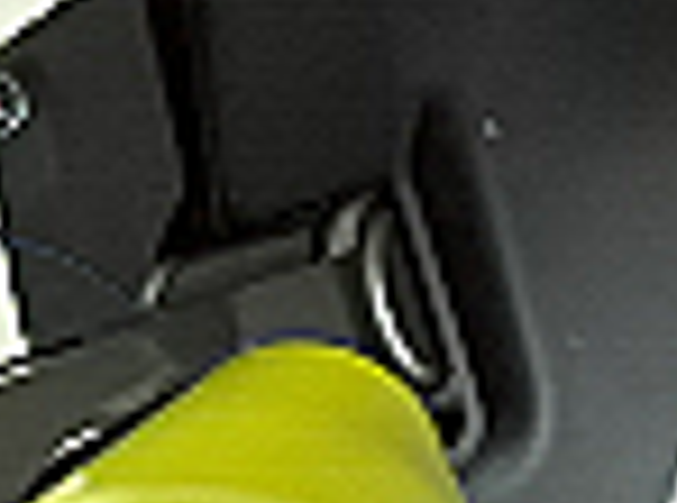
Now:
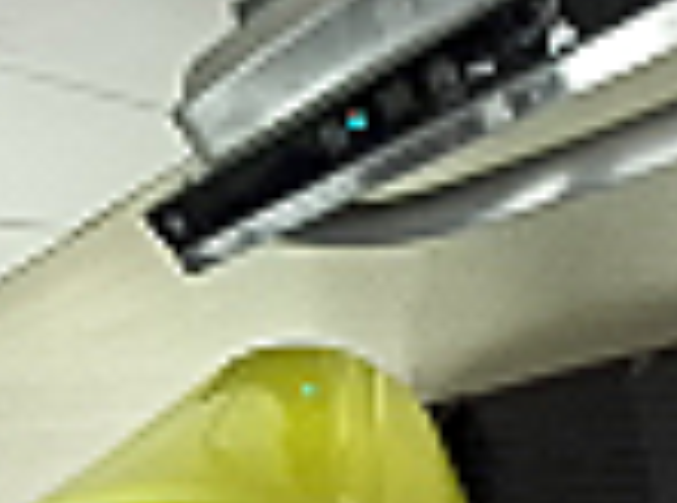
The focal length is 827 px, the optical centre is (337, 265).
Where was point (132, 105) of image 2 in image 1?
out of view
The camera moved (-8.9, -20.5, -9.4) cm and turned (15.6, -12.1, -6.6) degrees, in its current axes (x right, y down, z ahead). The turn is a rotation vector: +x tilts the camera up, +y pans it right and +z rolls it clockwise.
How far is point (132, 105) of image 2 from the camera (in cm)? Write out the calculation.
Match in image 1: out of view, so can't triangulate
Depth by eye ≈ 116.9 cm
